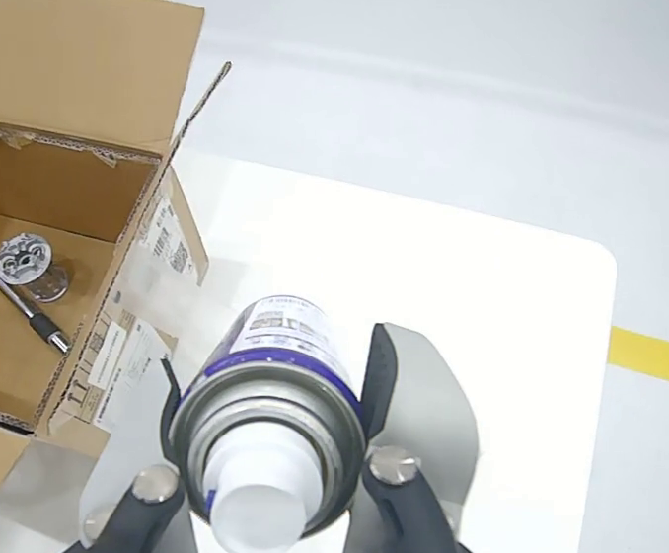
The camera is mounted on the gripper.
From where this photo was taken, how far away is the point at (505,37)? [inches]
65.6 in
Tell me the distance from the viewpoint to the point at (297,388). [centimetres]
9.7 cm
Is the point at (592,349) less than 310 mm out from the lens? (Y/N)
N
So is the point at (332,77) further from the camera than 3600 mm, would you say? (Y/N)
N
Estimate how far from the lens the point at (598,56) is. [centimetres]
163.9 cm
